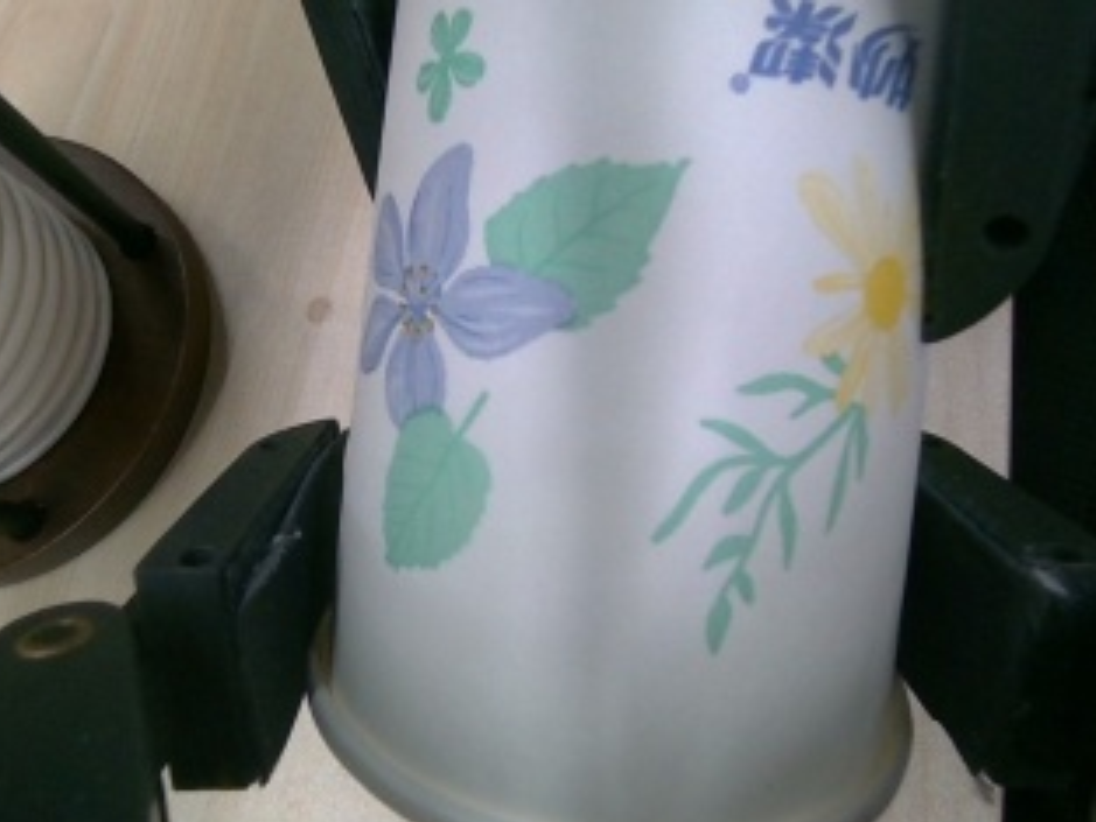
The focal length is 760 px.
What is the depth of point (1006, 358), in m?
0.159
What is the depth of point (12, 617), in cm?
16.2
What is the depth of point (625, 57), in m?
0.048
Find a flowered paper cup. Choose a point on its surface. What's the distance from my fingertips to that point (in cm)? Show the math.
Where the fingertips would meet: at (583, 470), depth ≈ 11.4 cm
Flowered paper cup: at (604, 669), depth ≈ 5.2 cm
Forward = object depth − fingertip depth = 5.2 − 11.4 = -6.2 cm
Right of the fingertips ≈ -0.4 cm
Down from the fingertips ≈ 1.0 cm
Distance = √(forward² + right² + down²) = √((-6.2)² + (-0.4)² + 1.0²) = 6.3 cm
